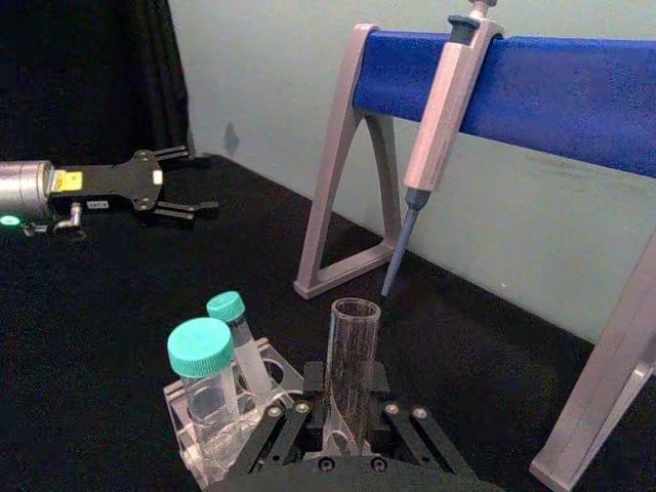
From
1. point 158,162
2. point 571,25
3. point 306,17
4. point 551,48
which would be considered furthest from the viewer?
point 306,17

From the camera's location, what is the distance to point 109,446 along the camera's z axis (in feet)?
0.98

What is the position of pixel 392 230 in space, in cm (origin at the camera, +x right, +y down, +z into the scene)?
(8.6, -2.1, 52.7)

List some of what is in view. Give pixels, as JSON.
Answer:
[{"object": "test tube rack", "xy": [277, 377]}]

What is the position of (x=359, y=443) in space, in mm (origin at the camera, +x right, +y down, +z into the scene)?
(12, 70, 142)

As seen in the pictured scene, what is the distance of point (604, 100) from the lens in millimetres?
233

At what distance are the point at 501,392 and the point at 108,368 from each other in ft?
1.15

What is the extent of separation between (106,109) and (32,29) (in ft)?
0.61

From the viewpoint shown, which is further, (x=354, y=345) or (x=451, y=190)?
(x=451, y=190)

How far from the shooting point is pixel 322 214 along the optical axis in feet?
1.39

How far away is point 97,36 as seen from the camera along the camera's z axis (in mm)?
852

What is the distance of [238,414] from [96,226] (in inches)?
19.27

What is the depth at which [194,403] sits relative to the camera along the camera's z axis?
0.23 meters

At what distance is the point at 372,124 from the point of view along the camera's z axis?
16.75 inches

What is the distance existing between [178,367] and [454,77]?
0.821 ft

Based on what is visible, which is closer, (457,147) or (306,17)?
(457,147)

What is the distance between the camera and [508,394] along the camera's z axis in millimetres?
342

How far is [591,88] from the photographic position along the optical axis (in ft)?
0.78
